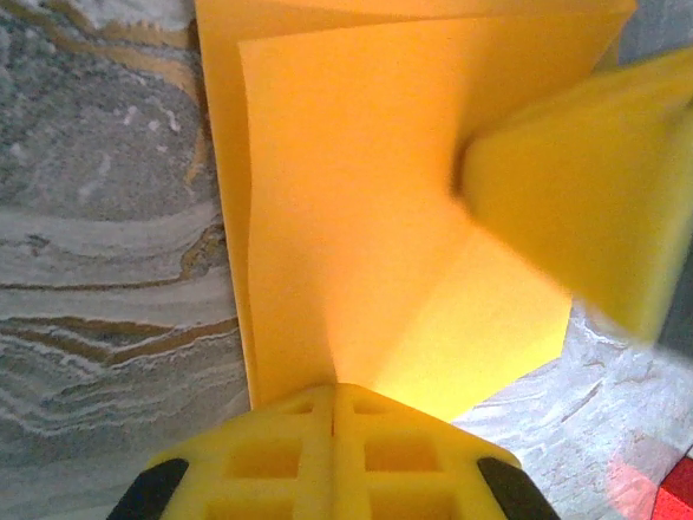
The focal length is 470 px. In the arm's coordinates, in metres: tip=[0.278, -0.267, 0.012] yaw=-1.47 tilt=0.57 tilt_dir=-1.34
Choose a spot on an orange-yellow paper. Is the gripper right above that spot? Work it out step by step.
Orange-yellow paper: pixel (376, 290)
Where the gripper would land: (327, 409)
Gap right in the picture ≈ 0.009 m
Gap up in the picture ≈ 0.025 m
Picture right, in the arm's axes = (cos(yaw), sin(yaw)) = (cos(-1.47), sin(-1.47)) = (0.101, -0.995)
Picture up, in the arm's axes = (-sin(yaw), cos(yaw)) = (0.995, 0.101)
Move = gap right * picture right + gap up * picture up = 0.009 * (0.101, -0.995) + 0.025 * (0.995, 0.101) = (0.026, -0.006) m
New position = tip + move = (0.278, -0.267) + (0.026, -0.006) = (0.304, -0.273) m
Length of the move = sqrt(0.026^2 + (-0.006)^2) = 0.027 m
Lined up (within 0.02 m)? 0.027 >= 0.02, so no
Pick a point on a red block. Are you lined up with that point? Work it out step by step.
Red block: pixel (677, 487)
Where the gripper would land: (327, 409)
Gap right in the picture ≈ 0.250 m
Gap up in the picture ≈ -0.179 m
Picture right, in the arm's axes = (cos(yaw), sin(yaw)) = (cos(-1.47), sin(-1.47)) = (0.101, -0.995)
Picture up, in the arm's axes = (-sin(yaw), cos(yaw)) = (0.995, 0.101)
Move = gap right * picture right + gap up * picture up = 0.250 * (0.101, -0.995) + (-0.179) * (0.995, 0.101) = (-0.153, -0.267) m
New position = tip + move = (0.278, -0.267) + (-0.153, -0.267) = (0.125, -0.534) m
Length of the move = sqrt((-0.153)^2 + (-0.267)^2) = 0.308 m
Lined up (within 0.02 m)? 0.308 >= 0.02, so no
